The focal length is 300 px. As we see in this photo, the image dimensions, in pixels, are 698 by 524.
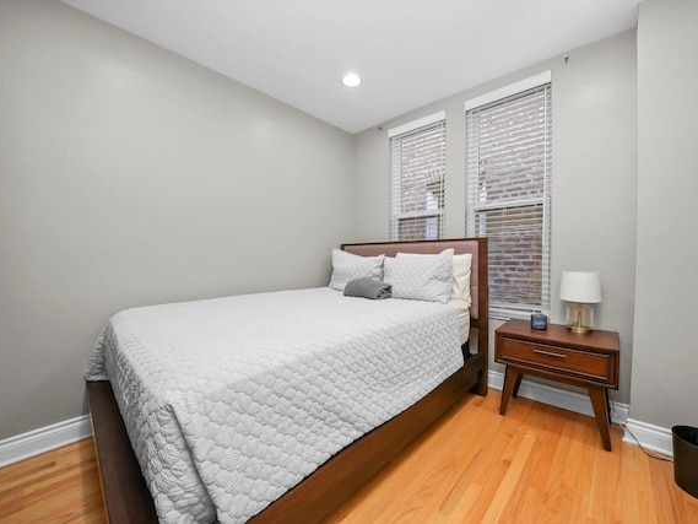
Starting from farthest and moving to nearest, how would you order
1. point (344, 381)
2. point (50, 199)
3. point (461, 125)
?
point (461, 125)
point (50, 199)
point (344, 381)

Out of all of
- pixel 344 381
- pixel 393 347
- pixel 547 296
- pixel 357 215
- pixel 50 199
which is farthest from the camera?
pixel 357 215

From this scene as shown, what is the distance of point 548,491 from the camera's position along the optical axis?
1313mm

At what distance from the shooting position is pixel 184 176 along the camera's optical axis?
91.0 inches

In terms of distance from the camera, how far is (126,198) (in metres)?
2.06

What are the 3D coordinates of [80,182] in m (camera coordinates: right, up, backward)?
(-1.63, 0.49, -1.90)

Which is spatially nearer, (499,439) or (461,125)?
(499,439)

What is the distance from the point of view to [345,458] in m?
1.16

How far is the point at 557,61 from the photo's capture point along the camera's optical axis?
2.09 m

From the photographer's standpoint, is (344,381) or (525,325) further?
(525,325)

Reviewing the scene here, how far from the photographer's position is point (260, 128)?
2.74 m

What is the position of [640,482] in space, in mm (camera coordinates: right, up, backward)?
(1392, -1051, -1337)

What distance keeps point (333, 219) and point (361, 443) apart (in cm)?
246

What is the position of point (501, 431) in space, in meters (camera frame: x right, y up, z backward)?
(0.95, -1.05, -1.79)

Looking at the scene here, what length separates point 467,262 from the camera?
2.28 meters

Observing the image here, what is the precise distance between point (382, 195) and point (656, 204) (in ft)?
7.30

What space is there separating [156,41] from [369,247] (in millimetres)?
2298

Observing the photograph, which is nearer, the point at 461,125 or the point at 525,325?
the point at 525,325

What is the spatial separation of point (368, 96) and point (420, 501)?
2966 millimetres

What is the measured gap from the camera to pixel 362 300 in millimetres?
2236

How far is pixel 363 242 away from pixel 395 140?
1163 millimetres

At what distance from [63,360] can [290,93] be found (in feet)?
8.47

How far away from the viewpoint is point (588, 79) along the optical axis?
196cm
